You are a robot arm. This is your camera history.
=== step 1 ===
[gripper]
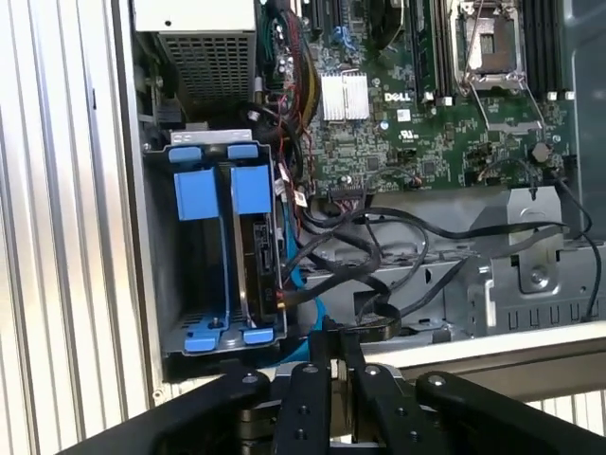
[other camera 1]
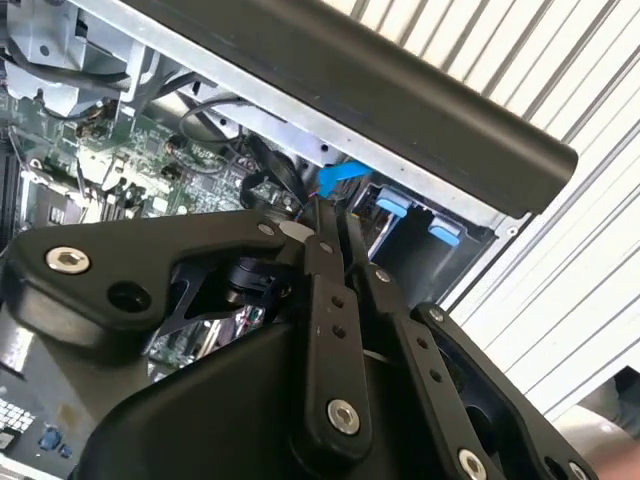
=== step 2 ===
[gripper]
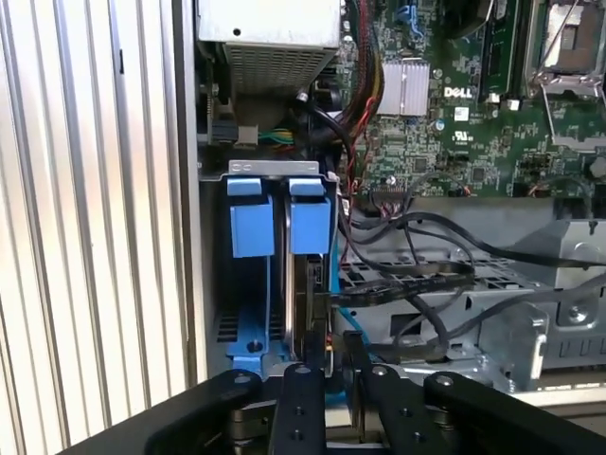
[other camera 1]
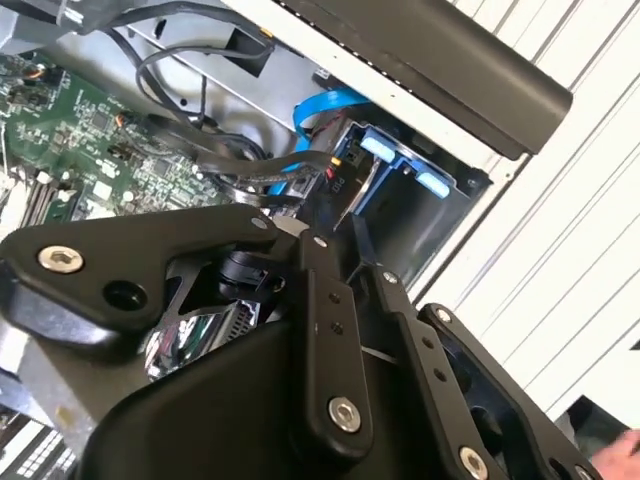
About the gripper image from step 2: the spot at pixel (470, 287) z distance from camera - 0.286 m
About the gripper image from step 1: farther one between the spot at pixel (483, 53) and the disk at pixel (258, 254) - the spot at pixel (483, 53)
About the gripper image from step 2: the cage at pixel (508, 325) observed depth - 0.253 m
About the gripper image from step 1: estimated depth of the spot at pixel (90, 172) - 0.344 m
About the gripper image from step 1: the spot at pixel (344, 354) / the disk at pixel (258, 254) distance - 0.101 m
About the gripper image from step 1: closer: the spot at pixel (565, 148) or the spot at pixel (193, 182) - the spot at pixel (193, 182)
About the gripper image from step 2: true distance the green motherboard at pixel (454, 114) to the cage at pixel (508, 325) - 0.185 m
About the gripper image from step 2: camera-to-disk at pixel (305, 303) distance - 0.207 m
